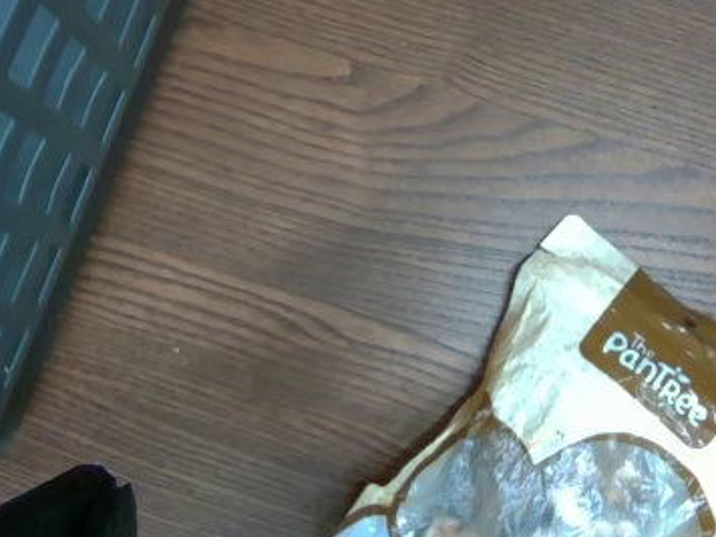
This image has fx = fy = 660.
forward reach from the gripper tips to the snack pouch near 634,433: 156 millimetres
the snack pouch near 634,433 L-R distance from jaws: 86 millimetres right
